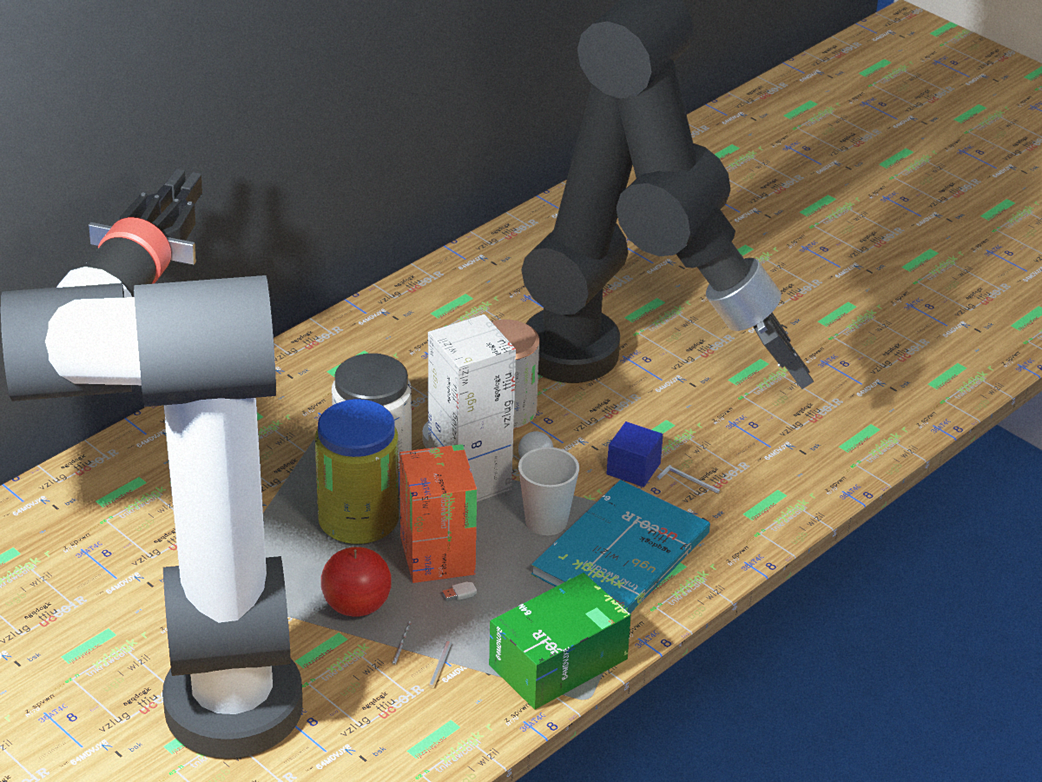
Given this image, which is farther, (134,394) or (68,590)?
(134,394)

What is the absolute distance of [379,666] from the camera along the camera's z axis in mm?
2306

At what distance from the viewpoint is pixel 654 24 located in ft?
7.774

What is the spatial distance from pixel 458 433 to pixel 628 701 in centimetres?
86.7

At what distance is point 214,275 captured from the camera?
268.2 cm

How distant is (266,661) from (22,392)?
1.128ft

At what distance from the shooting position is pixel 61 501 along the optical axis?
2.489 m

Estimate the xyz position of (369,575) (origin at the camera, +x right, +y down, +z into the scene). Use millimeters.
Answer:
(-156, 190, 2321)

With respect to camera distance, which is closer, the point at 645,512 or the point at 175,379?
the point at 175,379

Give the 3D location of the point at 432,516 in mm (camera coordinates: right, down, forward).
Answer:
(-92, 130, 2347)

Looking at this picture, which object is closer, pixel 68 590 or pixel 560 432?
pixel 68 590

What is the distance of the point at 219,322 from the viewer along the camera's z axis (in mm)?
1906

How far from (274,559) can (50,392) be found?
0.870 ft

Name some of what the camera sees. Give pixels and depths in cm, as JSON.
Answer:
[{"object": "cup", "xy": [548, 488], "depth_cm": 241.0}]

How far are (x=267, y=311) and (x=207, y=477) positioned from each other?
180mm

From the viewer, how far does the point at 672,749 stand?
122.11 inches

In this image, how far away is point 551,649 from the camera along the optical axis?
2.239 meters

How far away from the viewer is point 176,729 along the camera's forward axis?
7.237 ft
